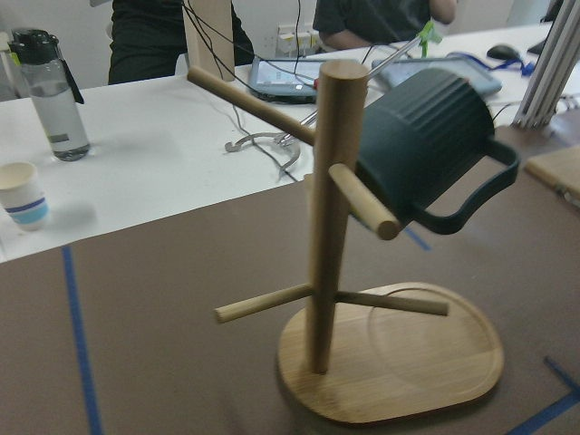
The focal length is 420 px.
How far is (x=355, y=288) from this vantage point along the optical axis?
49.9 cm

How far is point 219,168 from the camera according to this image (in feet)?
2.63

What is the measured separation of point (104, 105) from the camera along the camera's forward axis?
36.35 inches

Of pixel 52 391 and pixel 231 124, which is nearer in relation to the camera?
pixel 52 391

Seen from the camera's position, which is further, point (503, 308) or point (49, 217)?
point (49, 217)

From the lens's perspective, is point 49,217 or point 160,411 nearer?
point 160,411

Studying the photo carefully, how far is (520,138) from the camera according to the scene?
780mm

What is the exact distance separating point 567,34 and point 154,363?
0.73 m

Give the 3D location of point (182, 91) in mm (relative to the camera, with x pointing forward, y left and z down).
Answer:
(1038, 265, -318)

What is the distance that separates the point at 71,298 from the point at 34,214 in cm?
23.1

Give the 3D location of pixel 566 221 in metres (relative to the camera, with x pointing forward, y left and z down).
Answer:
(0.665, -0.438, 0.003)

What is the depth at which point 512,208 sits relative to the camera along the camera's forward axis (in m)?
0.67

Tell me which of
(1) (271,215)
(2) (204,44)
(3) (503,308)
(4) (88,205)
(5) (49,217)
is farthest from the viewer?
(2) (204,44)

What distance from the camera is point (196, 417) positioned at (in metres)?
0.36

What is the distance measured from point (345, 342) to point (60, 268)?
0.31 m

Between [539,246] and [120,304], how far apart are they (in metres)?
0.56

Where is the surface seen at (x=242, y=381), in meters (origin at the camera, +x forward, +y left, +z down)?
(0.384, 0.044, 0.147)

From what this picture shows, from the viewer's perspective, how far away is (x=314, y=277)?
0.31 metres

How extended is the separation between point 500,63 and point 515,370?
1.11m

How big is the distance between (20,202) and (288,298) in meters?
0.46

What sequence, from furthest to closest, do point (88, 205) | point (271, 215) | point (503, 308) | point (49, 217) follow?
point (88, 205)
point (49, 217)
point (271, 215)
point (503, 308)

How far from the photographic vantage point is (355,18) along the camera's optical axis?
161.5cm

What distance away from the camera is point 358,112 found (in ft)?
0.71
